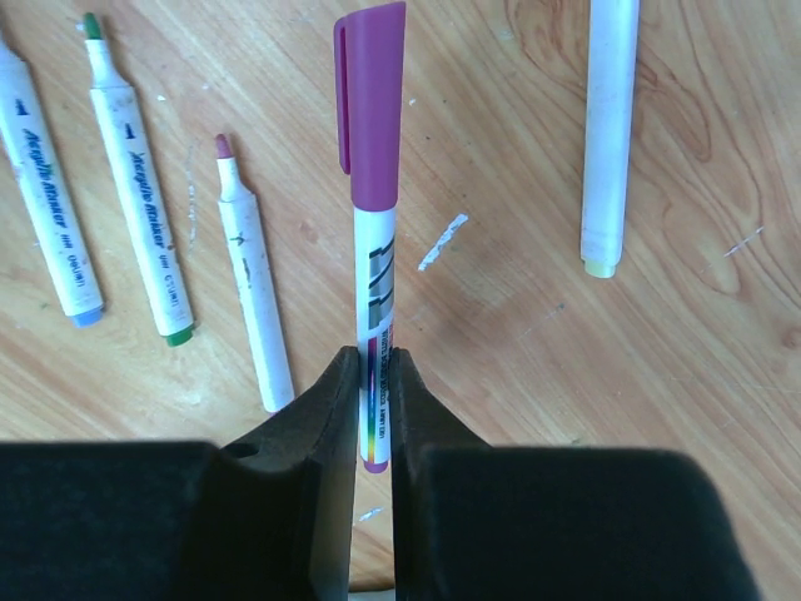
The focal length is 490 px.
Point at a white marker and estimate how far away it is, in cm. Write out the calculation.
Location: (613, 44)
Endpoints: (586, 136), (630, 139)
Apparent size = √((630 - 586)² + (139 - 136)²) = 44 px
Real size ≈ 1.2 cm
Depth = focal length × real size / apparent size = 490 × 1.2 / 44 = 13.4 cm
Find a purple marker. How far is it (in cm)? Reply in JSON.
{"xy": [368, 36], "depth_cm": 9.1}
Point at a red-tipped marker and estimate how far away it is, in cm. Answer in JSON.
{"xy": [223, 150], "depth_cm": 15.7}
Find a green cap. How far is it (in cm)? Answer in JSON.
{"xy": [182, 337], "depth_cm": 18.8}
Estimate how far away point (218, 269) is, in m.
0.18
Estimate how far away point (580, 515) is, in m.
0.03
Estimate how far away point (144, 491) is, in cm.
3.2
